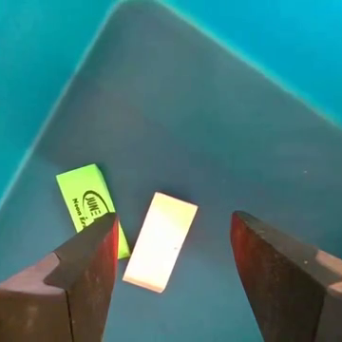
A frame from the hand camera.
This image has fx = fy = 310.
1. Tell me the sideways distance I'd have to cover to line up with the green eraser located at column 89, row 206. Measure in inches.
1.5 left
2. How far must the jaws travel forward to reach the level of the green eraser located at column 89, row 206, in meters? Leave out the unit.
0.034
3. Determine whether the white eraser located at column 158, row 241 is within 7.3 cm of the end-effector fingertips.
yes
